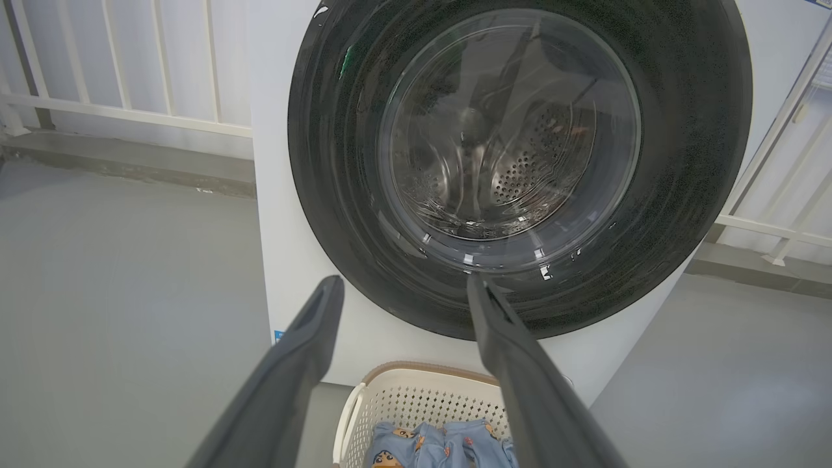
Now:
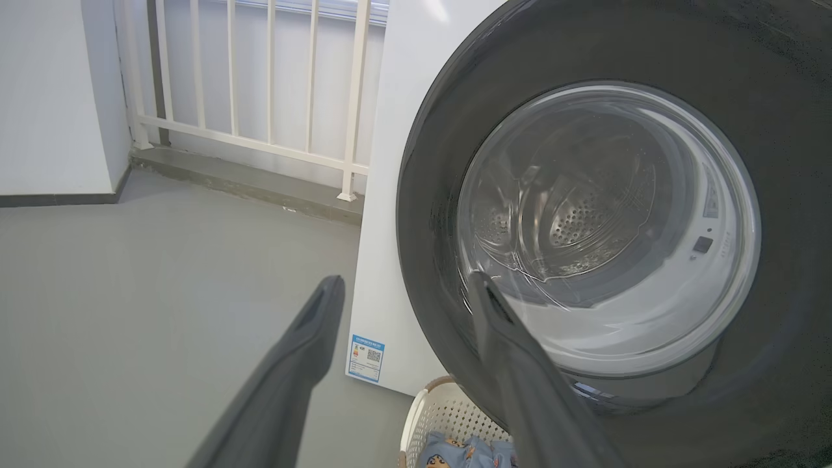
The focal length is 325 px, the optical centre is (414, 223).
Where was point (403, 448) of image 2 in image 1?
[336, 460]
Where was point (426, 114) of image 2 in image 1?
[315, 45]
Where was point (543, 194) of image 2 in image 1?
[479, 148]
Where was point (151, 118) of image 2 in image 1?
[21, 97]
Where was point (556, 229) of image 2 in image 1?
[497, 186]
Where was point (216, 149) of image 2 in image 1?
[108, 127]
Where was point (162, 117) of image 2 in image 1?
[35, 94]
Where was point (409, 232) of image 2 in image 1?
[319, 204]
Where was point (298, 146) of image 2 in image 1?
[207, 116]
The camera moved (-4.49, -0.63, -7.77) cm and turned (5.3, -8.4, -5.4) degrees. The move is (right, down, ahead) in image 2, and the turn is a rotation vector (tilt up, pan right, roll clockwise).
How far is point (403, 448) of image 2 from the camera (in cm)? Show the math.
Same point in image 1: (336, 460)
Lens distortion: small
With the camera's turn undone = (336, 460) rotated by (-5.3, 8.4, 5.4) degrees = (357, 494)
Parallax in x = 357 − 403 = -46 px
Pixels from centre = 357 − 414 = -57 px
Depth = (focal length × move right − pixels from centre × move ahead) ÷ parallax = (325 × (-4.49) − (-57) × (-7.77)) ÷ (-46) = (-1459.25 − 442.89) ÷ (-46) = -1902.14 ÷ (-46) = 41.4 cm
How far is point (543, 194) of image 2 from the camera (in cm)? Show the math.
Same point in image 1: (479, 148)
Lens distortion: small
With the camera's turn undone = (479, 148) rotated by (-5.3, 8.4, 5.4) degrees = (535, 185)
Parallax in y = 185 − 194 = -9 px, too small to triangulate
Depth by eye ≈ 45.0 cm
